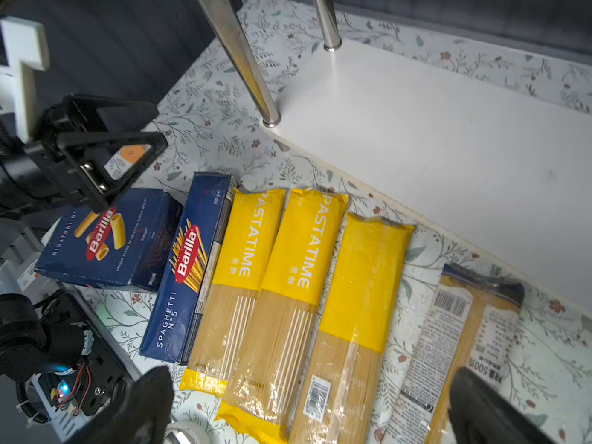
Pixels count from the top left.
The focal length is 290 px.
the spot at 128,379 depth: 43.0 centimetres
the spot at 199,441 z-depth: 35.1 centimetres
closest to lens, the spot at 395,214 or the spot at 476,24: the spot at 395,214
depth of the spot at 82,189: 26.3 centimetres
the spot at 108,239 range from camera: 44.6 centimetres
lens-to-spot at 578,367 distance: 28.2 centimetres
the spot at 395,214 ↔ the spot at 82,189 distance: 35.7 centimetres
